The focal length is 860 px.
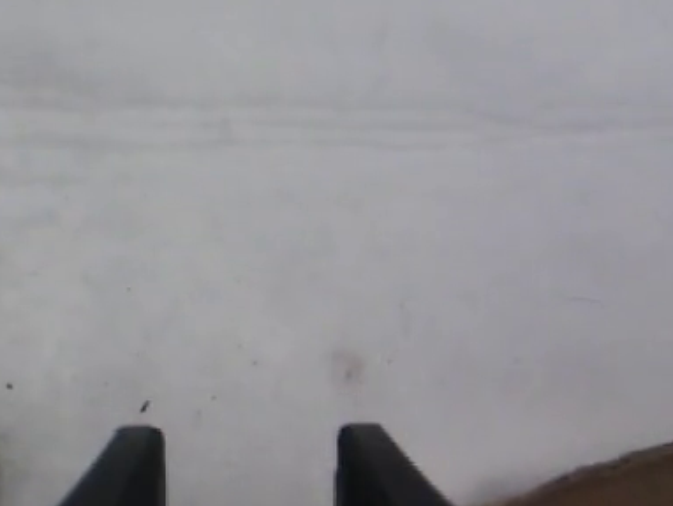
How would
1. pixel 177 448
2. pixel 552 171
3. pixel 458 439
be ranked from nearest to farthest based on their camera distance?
pixel 177 448
pixel 458 439
pixel 552 171

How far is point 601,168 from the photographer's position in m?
0.250

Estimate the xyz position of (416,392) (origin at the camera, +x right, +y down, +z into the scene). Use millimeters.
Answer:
(19, 34, 215)

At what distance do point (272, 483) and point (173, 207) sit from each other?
6.8cm

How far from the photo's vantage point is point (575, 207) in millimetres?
244

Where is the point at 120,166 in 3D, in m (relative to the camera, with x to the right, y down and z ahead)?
(-0.051, -0.020, 0.200)

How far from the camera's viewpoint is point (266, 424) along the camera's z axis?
199mm

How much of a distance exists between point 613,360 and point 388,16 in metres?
0.110

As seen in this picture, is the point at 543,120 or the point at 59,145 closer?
the point at 59,145

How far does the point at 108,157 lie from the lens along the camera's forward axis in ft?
0.654

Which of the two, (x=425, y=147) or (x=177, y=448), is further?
(x=425, y=147)

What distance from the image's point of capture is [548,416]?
226 mm

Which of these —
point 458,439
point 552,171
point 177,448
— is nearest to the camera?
point 177,448

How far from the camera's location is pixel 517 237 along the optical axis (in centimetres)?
23.5

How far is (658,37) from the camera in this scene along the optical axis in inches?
10.61

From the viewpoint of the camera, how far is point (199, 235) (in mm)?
203

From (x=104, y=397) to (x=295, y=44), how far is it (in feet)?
0.336

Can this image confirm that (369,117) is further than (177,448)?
Yes

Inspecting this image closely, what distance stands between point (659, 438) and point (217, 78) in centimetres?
14.8

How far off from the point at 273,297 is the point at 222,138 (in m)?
0.041

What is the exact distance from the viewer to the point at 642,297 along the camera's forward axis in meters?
0.245

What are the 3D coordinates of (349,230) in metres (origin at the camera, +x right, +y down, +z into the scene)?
(0.003, -0.006, 0.218)

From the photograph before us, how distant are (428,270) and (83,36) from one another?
0.104m
